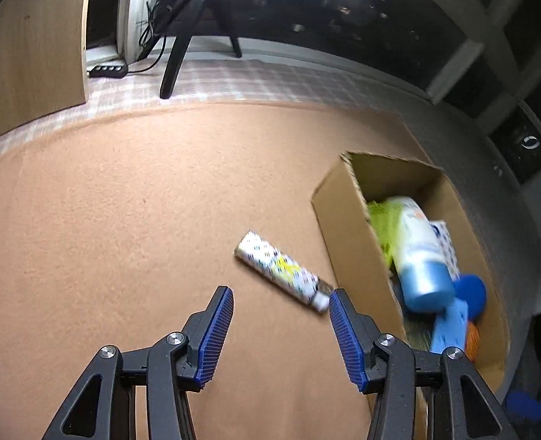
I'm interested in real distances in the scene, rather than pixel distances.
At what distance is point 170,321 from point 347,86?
0.511 metres

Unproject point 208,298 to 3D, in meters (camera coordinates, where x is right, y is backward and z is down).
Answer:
(-0.046, -0.166, 0.057)

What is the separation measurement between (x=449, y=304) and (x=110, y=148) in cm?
34.5

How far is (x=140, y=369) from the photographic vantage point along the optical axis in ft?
0.200

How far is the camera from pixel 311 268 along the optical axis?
7.97 inches

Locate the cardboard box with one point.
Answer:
(342, 212)

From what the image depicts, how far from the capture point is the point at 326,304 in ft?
0.587

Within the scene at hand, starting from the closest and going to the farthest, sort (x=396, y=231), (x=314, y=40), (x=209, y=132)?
(x=396, y=231)
(x=209, y=132)
(x=314, y=40)

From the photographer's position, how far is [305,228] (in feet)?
0.725

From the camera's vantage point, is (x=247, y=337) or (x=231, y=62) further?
(x=231, y=62)

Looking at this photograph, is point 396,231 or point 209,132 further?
point 209,132

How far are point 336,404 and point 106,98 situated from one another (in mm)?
432

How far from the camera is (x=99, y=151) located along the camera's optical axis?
7.74 inches

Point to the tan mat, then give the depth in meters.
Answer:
(123, 216), 0.175 meters

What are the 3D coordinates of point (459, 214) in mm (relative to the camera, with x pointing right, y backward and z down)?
(227, -223, -9)

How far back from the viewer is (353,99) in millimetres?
407

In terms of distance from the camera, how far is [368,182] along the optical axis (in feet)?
0.736

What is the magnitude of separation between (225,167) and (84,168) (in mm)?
150

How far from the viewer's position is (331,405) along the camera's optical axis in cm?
14.5
